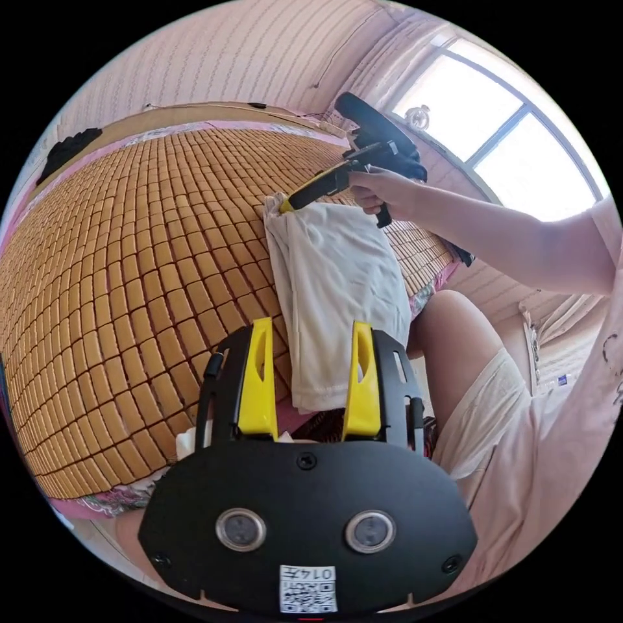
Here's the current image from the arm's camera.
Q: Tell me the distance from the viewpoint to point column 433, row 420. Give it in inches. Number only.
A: 9.3
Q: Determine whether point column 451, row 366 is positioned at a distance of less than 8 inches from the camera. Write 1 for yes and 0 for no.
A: 0
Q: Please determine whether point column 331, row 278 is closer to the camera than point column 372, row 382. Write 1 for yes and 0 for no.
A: 0
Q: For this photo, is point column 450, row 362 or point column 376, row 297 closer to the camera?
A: point column 376, row 297
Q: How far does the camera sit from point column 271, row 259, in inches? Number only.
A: 8.1
